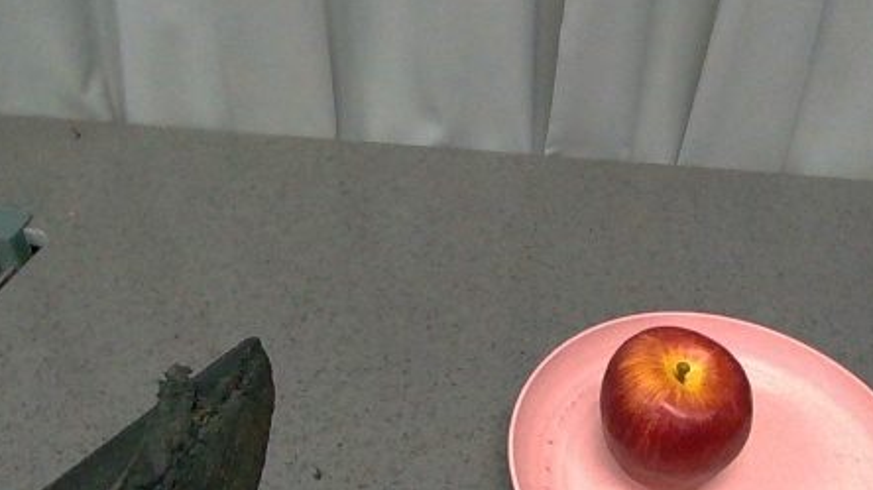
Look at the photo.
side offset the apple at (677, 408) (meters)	right by 0.068
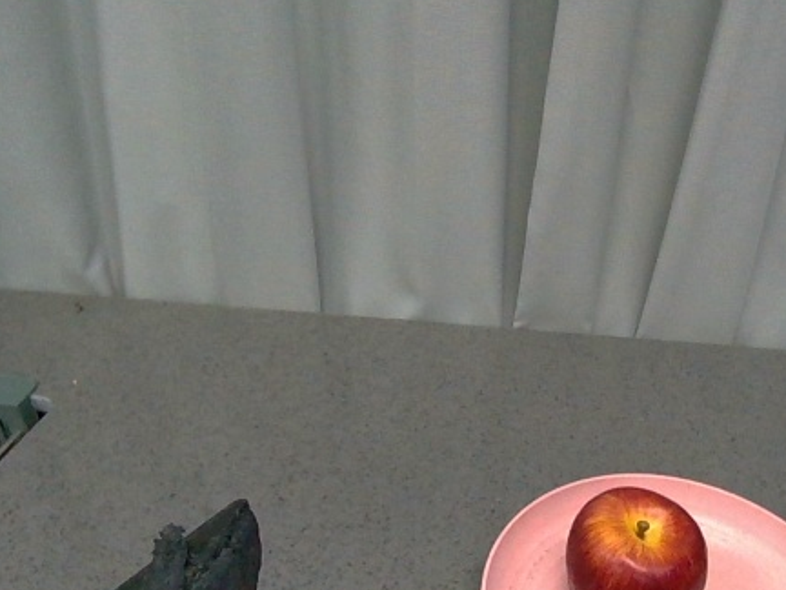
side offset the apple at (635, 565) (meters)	right by 0.068
